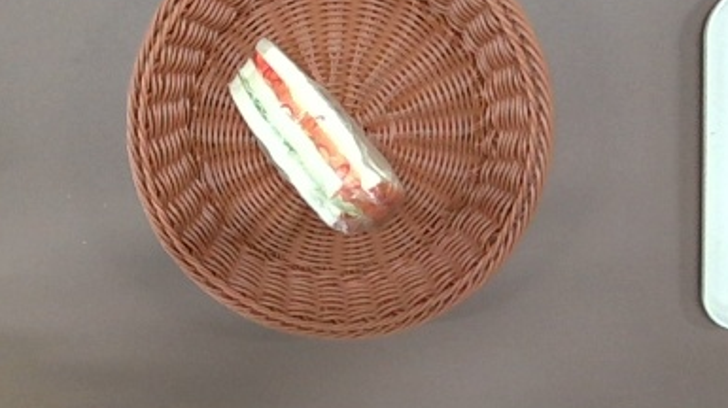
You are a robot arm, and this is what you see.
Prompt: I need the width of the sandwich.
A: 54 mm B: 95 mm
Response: A

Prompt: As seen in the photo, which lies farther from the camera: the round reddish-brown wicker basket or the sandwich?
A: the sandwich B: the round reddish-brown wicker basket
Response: B

